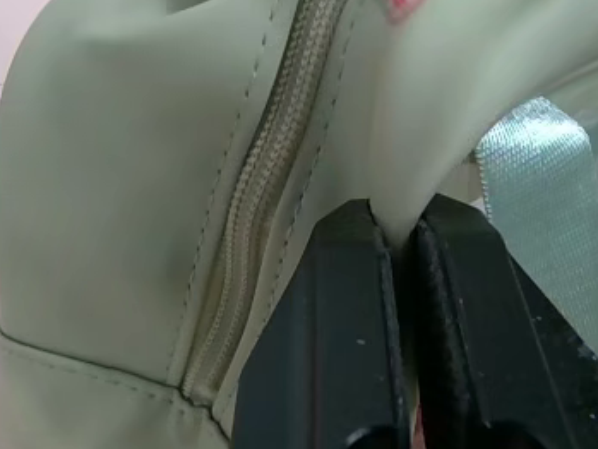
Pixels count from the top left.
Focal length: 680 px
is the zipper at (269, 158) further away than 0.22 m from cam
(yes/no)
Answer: No.
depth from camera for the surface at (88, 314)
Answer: The z-distance from the camera to the surface at (88, 314) is 0.139 m.
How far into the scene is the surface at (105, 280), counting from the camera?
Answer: The picture puts the surface at (105, 280) at a depth of 0.132 m.
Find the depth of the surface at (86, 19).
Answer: The camera is separated from the surface at (86, 19) by 0.120 m.
